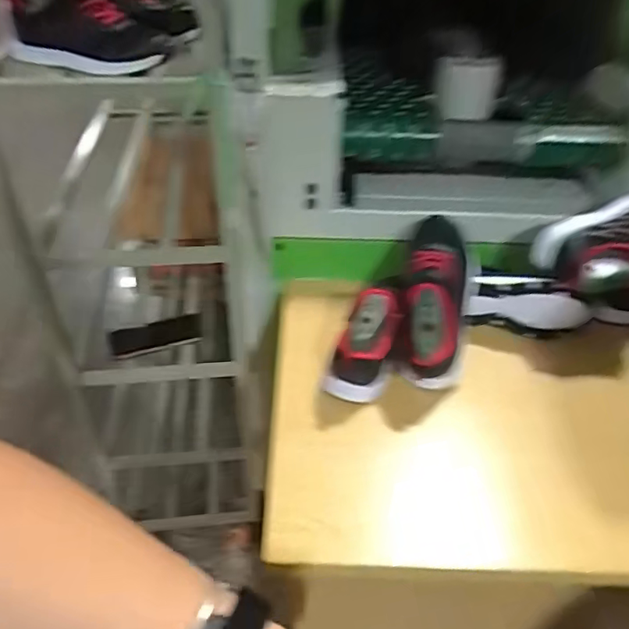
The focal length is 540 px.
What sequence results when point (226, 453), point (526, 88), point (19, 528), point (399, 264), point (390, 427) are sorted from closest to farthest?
1. point (19, 528)
2. point (390, 427)
3. point (399, 264)
4. point (526, 88)
5. point (226, 453)

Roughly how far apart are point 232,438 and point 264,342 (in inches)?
9.42

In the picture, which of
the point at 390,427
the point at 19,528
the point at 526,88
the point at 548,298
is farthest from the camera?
the point at 526,88

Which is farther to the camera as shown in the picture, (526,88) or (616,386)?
(526,88)

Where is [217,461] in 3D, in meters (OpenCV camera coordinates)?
(-0.198, 0.300, 1.113)

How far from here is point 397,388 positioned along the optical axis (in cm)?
69.8

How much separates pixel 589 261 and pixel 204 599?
0.63 meters

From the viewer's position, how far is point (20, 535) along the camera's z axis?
27.1 cm

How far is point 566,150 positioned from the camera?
80.5 cm

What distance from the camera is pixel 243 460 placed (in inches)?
43.66

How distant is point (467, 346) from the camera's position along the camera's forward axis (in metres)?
0.75

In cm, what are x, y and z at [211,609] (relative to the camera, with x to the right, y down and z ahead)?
(-5.4, 15.4, 28.5)

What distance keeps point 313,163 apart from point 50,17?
14.02 inches

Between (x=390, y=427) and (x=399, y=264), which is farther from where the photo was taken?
(x=399, y=264)

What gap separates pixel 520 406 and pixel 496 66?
1.673 feet

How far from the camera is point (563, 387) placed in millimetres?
717

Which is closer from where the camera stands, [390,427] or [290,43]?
[390,427]

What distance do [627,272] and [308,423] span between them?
458mm

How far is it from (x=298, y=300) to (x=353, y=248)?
0.12 metres

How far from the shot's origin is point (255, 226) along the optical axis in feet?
2.68

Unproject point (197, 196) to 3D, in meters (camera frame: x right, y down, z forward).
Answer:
(-0.247, -0.250, 1.152)

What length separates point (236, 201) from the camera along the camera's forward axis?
2.539 ft

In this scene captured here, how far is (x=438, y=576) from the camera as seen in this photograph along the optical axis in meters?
0.53
